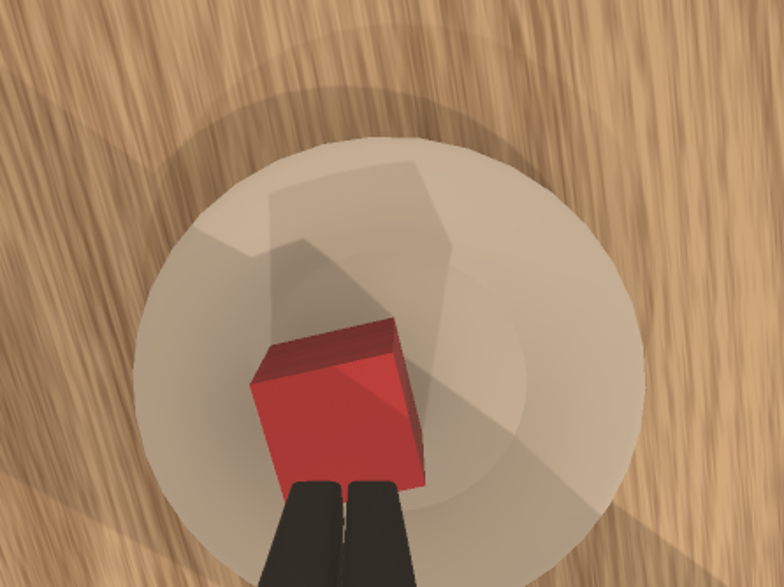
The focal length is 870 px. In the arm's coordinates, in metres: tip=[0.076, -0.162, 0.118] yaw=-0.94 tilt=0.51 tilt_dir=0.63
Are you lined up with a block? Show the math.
Block: pixel (340, 408)
Where the gripper would land: (378, 263)
Gap right in the picture ≈ -0.010 m
Gap up in the picture ≈ -0.035 m
Picture right, in the arm's axes = (cos(yaw), sin(yaw)) = (cos(-0.94), sin(-0.94)) = (0.590, -0.808)
Picture up, in the arm's axes = (-sin(yaw), cos(yaw)) = (0.808, 0.590)
Move = gap right × picture right + gap up × picture up = -0.010 × (0.590, -0.808) + (-0.035) × (0.808, 0.590) = (-0.034, -0.013) m
Goal = tip + move = (0.076, -0.162) + (-0.034, -0.013) = (0.042, -0.175) m
Distance to move = √((-0.034)² + (-0.013)²) = 0.036 m
Lined up (within 0.02 m)? 0.036 ≥ 0.02, so no
